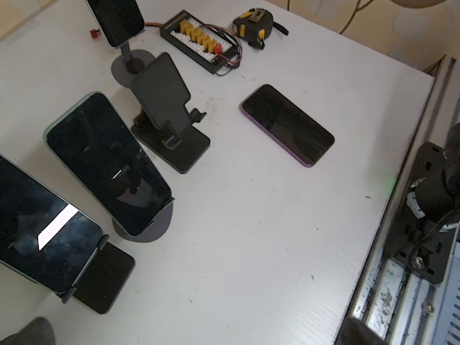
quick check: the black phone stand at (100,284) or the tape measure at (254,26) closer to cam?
black phone stand
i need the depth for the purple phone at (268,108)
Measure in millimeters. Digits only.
469
